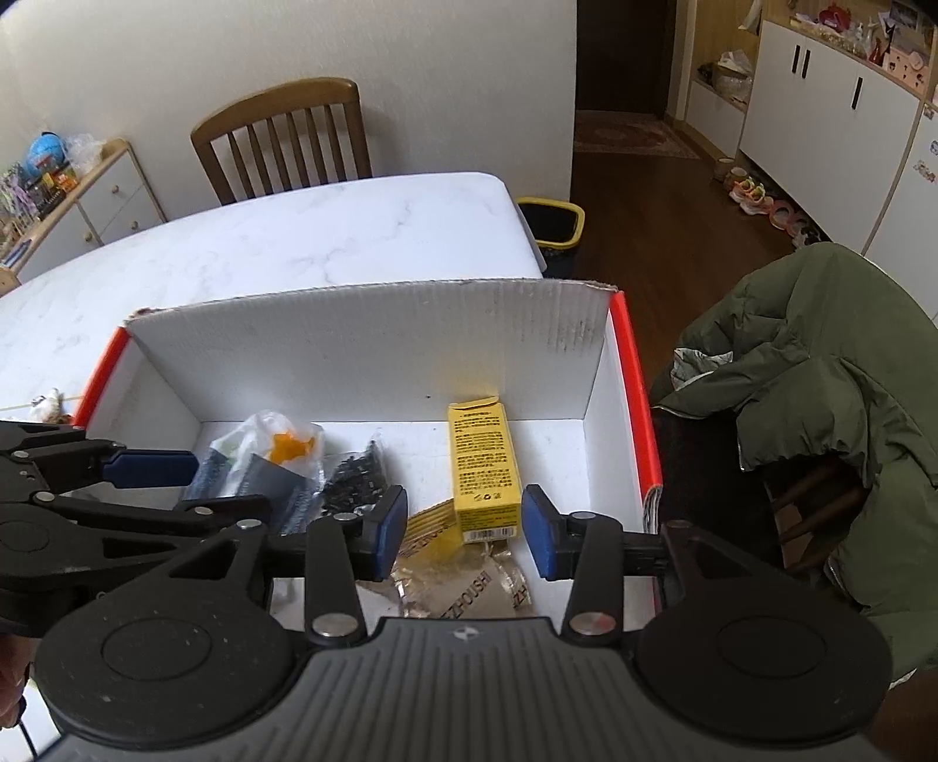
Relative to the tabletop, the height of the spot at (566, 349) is 2.6 in.
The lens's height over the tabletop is 9.2 in.
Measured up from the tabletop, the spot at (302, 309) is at 3.8 in.
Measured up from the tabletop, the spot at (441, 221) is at 0.0 in.
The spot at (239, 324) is 3.6 in above the tabletop.
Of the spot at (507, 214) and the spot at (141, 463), the spot at (507, 214) is lower.
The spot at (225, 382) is 1.8 in above the tabletop.
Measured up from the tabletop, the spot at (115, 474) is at 3.9 in.
